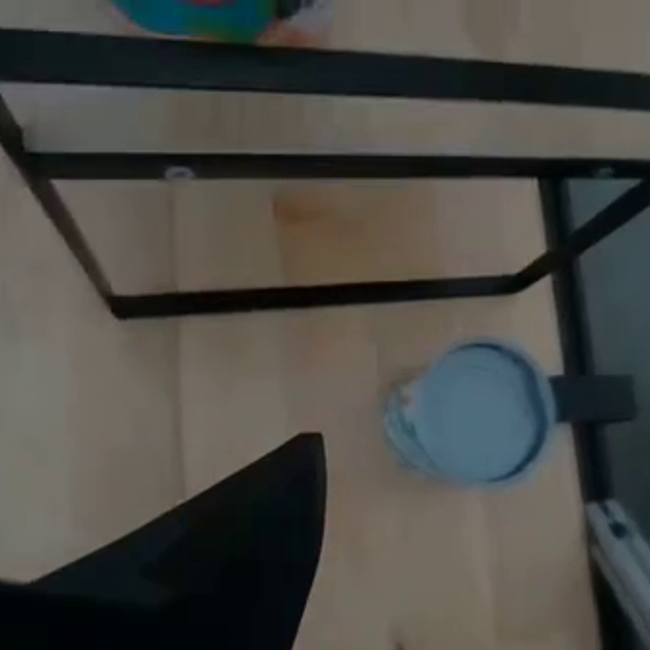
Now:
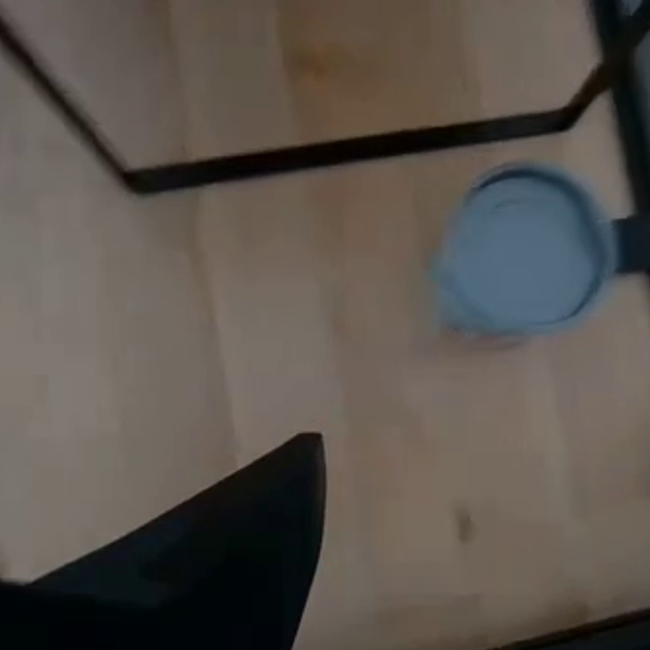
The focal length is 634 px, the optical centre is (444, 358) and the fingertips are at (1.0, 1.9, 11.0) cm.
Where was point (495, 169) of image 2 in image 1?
[462, 339]
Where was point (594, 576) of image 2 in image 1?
out of view
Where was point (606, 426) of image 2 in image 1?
[530, 562]
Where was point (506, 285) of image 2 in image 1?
[461, 442]
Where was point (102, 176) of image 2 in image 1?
[90, 297]
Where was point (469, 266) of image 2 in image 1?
[431, 423]
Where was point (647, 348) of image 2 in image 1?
[569, 490]
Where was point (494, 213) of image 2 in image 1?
[456, 377]
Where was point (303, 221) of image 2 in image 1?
[274, 355]
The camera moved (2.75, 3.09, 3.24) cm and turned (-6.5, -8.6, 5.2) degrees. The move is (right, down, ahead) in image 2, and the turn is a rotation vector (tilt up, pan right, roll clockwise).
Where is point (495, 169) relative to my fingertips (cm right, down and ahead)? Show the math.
In image 1: (462, 339)
Lens distortion: small
Without the rotation = (462, 339) rotated by (6.5, 8.6, -5.2) degrees = (554, 260)
Disparity in y = 260 - 169 = 91 px
Pixels from centre = 260 - 358 = -98 px
Depth = (focal length * move down - pixels from centre * move ahead) / disparity = (634 * 3.09 - (-98) * 3.24) / 91 = (1959.06 - (-317.52)) / 91 = 2276.58 / 91 = 25.0 cm
Right of the camera = (x - centre x) * depth / focal length = (495 - 444) * 25.0 / 634 = 2.0 cm
Down from the camera = (y - centre y) * depth / focal length = (169 - 358) * 25.0 / 634 = -7.5 cm
Offset = (right, down, depth) - fingertips = (2.0, -7.5, 25.0) - (1.0, 1.9, 11.0) = (1.0, -9.4, 14.0) cm
Would closing now pinch that exact spot? no
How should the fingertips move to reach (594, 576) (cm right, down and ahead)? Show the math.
In image 1: out of view, so can't triangulate
Depth by eye ≈ 29.7 cm
Right of the camera = (x - centre x) * depth / focal length = (594 - 444) * 29.7 / 634 = 7.0 cm
Down from the camera = (y - centre y) * depth / focal length = (576 - 358) * 29.7 / 634 = 10.2 cm
Offset = (right, down, depth) - fingertips = (7.0, 10.2, 29.7) - (1.0, 1.9, 11.0) = (6.0, 8.3, 18.7) cm
Would closing now pinch that exact spot? no
